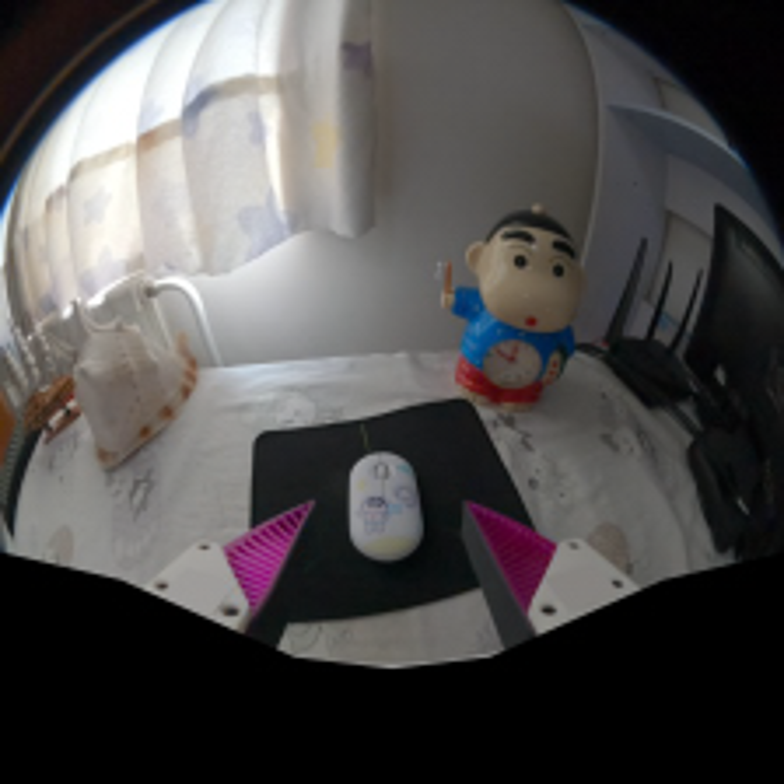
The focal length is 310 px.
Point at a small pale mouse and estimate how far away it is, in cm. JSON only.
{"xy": [386, 516], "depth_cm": 22.9}
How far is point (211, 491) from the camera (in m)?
0.256
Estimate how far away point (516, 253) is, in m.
0.236
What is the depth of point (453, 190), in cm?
47.4
